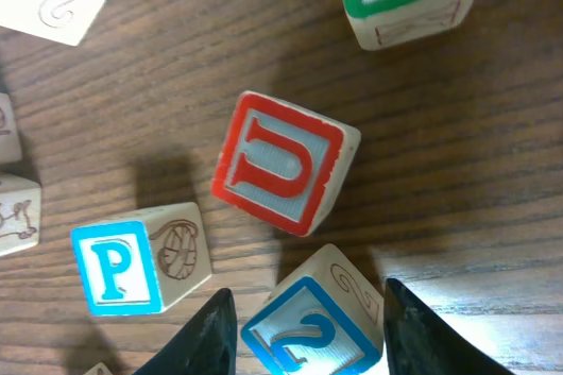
(1) How far is the cube located at column 2, row 197 from the tool's pointing line, up or down, in the wrist camera image, in inches?
Solution: Up: 0.5 in
(2) You're trying to reach the cube located at column 2, row 197. Move left or right?
Solution: Left
(3) Could you estimate how far the block located at column 288, row 152 is from the fingertips of the gripper, in inches?
Solution: 1.8 in
(4) Tell me how much farther the gripper must advance to line up with the cube located at column 2, row 197. Use inches.
Solution: 2.0 in
